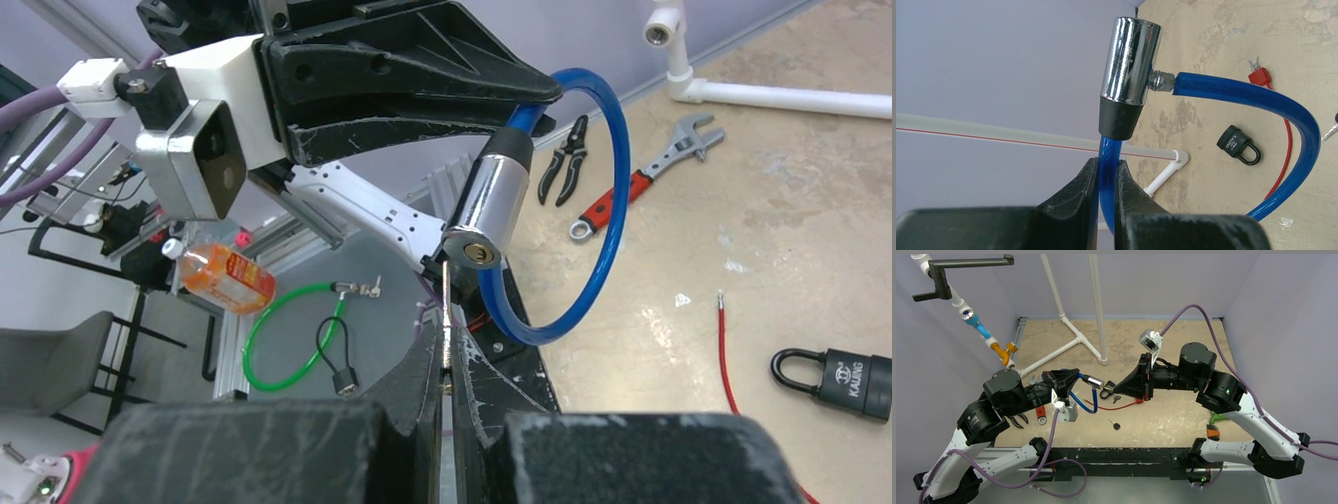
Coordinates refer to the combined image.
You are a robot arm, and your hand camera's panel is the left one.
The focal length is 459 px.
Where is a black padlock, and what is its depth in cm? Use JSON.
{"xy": [842, 380], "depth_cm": 40.7}
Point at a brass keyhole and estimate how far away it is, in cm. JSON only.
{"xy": [468, 252], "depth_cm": 17.0}
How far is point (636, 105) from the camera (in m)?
0.710
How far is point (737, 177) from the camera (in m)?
0.575
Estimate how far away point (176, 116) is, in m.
0.179
